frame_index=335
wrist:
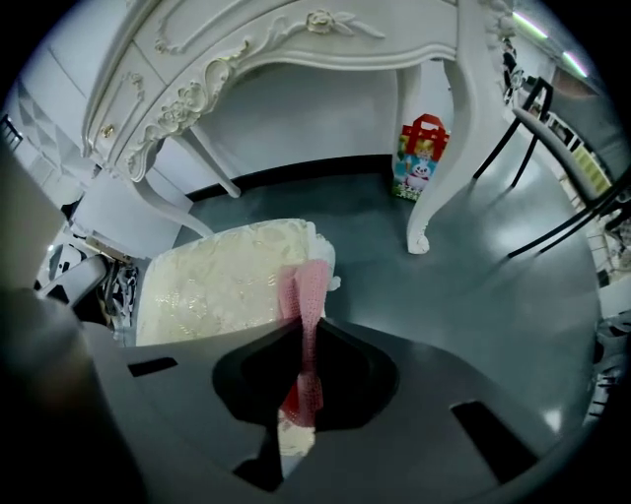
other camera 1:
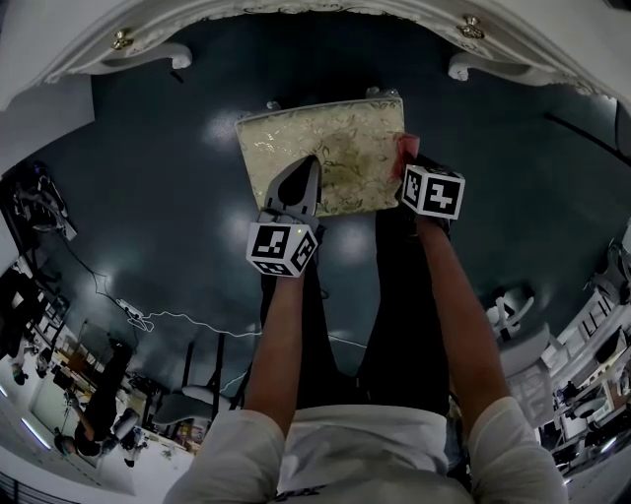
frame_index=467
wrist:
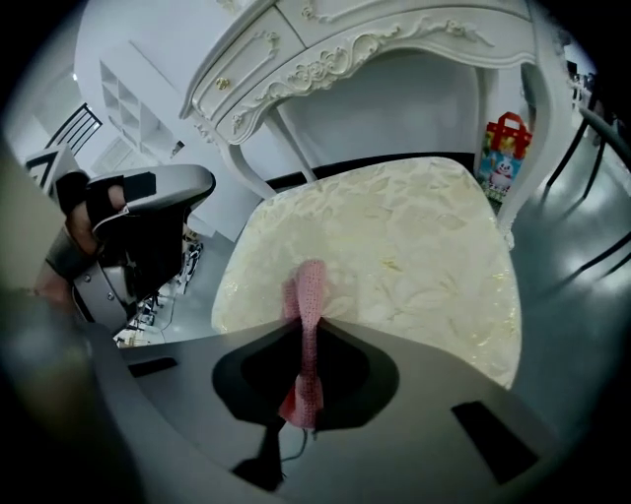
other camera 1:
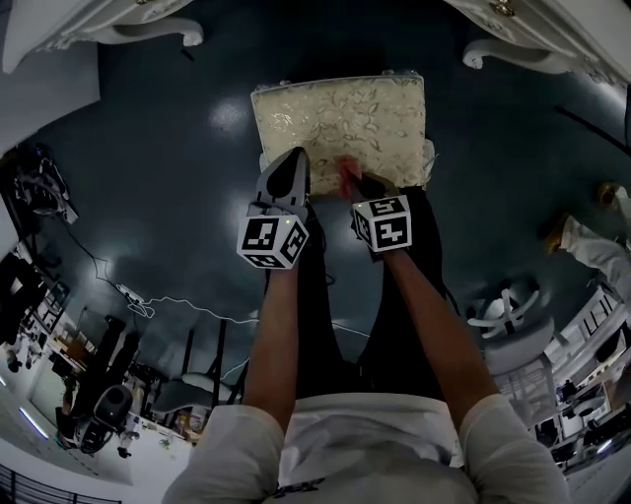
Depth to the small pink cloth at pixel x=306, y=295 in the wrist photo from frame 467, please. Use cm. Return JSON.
{"estimate_cm": 10.2}
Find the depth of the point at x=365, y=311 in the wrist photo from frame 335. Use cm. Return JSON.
{"estimate_cm": 46.2}
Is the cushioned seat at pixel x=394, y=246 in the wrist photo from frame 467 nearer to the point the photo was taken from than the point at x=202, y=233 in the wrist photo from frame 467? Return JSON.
{"estimate": true}
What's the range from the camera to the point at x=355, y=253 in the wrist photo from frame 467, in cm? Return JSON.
{"estimate_cm": 12.0}
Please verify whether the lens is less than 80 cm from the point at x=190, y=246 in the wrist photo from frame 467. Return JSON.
{"estimate": false}
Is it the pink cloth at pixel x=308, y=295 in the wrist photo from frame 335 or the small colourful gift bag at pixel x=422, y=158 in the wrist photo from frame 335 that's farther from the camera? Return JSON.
{"estimate": "small colourful gift bag"}
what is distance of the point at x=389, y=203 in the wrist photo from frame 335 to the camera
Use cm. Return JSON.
{"estimate_cm": 59.8}
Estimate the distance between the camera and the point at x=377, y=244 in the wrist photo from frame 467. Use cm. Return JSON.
{"estimate_cm": 11.5}
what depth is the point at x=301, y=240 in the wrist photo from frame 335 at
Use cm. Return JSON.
{"estimate_cm": 14.8}
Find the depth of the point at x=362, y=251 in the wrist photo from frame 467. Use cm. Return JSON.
{"estimate_cm": 11.8}
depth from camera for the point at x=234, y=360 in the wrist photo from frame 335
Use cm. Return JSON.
{"estimate_cm": 4.6}
